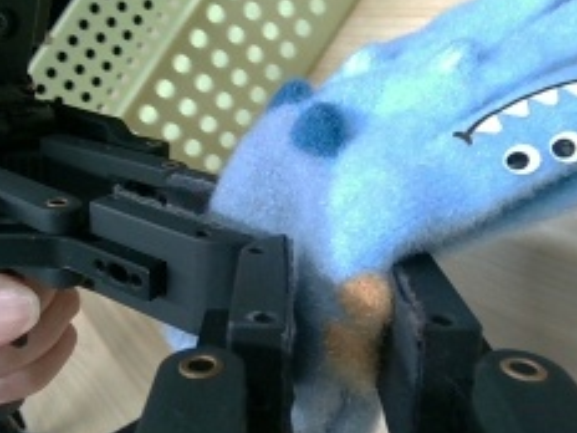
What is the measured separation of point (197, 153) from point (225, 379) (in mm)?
235

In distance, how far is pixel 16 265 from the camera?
0.121 m

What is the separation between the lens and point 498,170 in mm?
87

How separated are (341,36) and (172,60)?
0.106m

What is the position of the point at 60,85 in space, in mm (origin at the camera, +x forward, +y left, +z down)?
(421, 178, -102)

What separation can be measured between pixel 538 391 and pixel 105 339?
31.0 centimetres

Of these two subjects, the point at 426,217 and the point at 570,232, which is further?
the point at 570,232

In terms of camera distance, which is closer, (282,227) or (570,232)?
(282,227)

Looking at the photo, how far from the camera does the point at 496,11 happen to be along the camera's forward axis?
10.3 cm

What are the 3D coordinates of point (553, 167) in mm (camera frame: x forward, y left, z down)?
(84, -41, -7)

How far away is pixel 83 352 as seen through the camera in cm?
34.3

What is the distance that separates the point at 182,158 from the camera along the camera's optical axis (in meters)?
0.283

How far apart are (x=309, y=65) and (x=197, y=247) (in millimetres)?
240

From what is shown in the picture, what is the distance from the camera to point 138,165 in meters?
0.161

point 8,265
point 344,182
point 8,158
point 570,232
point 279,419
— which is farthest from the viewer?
point 570,232

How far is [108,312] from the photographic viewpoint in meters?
0.345

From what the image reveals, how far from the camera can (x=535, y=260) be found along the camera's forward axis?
0.604ft

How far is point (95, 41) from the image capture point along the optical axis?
0.425 metres

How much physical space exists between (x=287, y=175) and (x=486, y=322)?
0.370 ft

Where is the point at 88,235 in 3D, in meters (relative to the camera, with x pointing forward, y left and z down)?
(0.125, 0.047, 0.004)

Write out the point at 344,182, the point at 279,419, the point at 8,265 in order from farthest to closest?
1. the point at 8,265
2. the point at 344,182
3. the point at 279,419

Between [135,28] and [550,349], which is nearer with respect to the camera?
[550,349]

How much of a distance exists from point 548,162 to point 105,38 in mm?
413
